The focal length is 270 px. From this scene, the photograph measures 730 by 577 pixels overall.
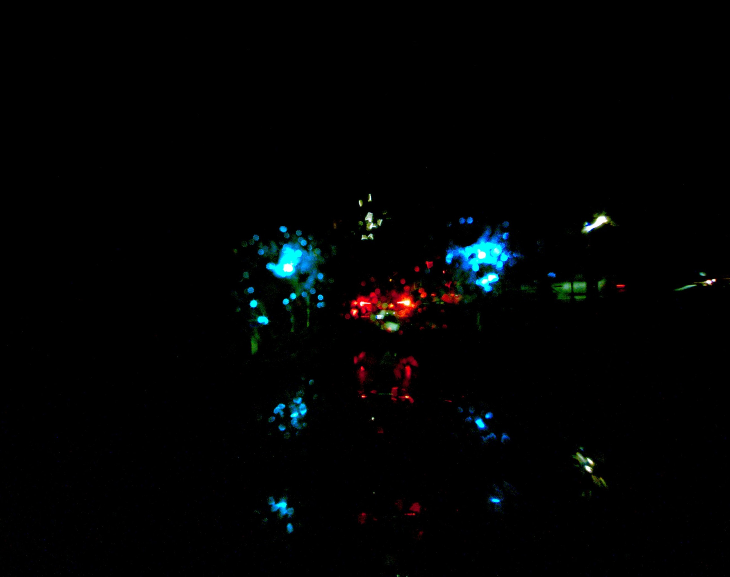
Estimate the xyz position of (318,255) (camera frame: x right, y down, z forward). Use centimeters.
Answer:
(-585, -350, 3124)

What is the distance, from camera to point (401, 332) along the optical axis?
8.74m

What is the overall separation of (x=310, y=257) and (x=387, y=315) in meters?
24.6

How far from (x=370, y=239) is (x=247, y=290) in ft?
48.5

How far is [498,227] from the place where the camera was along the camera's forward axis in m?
8.34

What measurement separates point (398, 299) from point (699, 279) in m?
44.0

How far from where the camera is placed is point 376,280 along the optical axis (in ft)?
101

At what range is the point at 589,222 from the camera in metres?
15.4

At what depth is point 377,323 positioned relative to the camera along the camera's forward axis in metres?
8.41

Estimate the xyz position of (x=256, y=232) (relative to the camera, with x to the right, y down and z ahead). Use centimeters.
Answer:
(-906, -426, 2173)

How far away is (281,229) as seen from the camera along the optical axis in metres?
18.9

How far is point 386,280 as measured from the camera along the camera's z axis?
1208 inches

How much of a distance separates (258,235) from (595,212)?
22522mm

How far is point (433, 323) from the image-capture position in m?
12.4

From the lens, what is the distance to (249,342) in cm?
754

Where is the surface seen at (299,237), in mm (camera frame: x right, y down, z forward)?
(-8126, -5576, 31561)
